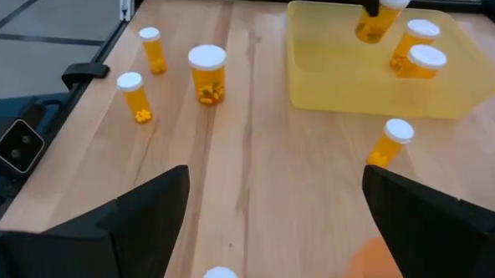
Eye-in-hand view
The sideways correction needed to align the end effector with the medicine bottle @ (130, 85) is 5.5 in left.
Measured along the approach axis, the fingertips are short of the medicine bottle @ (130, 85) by 7.6 in.
